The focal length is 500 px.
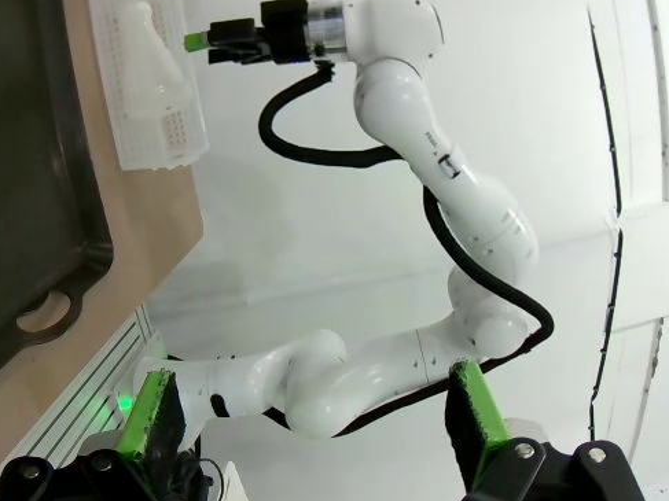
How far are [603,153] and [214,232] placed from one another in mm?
1312

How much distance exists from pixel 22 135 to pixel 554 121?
56.05 inches

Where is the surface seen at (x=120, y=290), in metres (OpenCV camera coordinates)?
(-0.275, 0.054, 0.599)

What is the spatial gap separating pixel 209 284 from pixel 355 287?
50.9cm

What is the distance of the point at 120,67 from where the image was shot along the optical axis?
22.79 inches

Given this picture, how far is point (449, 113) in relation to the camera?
4.686 ft

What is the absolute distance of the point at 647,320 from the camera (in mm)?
1640

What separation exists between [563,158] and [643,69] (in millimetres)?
417

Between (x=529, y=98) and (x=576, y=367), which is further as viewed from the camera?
(x=576, y=367)

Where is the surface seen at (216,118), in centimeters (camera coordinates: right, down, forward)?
(-36.5, -41.0, 148.2)

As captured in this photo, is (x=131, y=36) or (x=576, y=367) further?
(x=576, y=367)

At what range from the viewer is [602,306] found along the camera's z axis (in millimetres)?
1618

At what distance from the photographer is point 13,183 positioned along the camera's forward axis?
39.9 centimetres

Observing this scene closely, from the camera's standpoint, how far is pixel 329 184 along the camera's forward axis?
1555mm

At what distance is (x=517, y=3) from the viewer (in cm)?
128.1

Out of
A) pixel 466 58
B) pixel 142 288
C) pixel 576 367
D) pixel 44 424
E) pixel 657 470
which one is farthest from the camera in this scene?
pixel 657 470

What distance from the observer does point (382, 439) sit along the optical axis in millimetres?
1784

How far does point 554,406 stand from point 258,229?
1.340 meters

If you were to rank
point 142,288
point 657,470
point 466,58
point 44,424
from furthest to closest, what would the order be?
point 657,470, point 466,58, point 142,288, point 44,424

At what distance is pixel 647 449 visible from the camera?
191.2cm

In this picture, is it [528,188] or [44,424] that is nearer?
[44,424]

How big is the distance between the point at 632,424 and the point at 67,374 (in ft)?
7.305

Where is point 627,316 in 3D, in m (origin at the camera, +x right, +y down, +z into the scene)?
(1.095, 0.255, 1.632)
